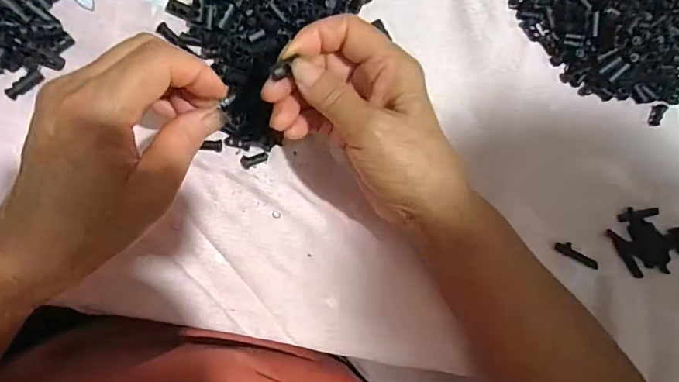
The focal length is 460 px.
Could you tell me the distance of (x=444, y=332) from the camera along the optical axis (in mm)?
313

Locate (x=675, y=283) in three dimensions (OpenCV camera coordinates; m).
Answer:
(0.250, 0.069, 0.338)

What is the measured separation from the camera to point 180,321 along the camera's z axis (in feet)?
1.021

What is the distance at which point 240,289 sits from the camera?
316 mm

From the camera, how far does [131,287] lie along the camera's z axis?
311mm

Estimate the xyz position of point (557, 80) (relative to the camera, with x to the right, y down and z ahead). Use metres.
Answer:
(0.167, -0.085, 0.351)

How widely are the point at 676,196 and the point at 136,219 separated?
0.378 m

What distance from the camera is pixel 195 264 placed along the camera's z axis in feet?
1.035

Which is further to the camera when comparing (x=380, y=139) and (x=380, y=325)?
(x=380, y=325)

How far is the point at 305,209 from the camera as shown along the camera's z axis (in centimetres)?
32.5

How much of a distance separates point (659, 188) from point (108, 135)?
0.374 metres

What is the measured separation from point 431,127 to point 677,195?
0.229 meters

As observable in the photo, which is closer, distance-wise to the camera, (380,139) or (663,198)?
(380,139)

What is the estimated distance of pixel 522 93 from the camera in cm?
34.6

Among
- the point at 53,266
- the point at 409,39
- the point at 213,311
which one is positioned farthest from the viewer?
the point at 409,39

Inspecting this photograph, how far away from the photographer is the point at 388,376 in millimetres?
384

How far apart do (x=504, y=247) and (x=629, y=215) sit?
0.470ft

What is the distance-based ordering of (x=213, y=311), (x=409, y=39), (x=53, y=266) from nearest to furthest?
(x=53, y=266)
(x=213, y=311)
(x=409, y=39)

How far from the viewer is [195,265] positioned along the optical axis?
0.315 meters

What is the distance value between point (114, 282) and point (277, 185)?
127 mm

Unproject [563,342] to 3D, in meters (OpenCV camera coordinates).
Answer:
(0.140, 0.095, 0.284)

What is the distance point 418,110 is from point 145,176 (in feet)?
0.478

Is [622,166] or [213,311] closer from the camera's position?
[213,311]
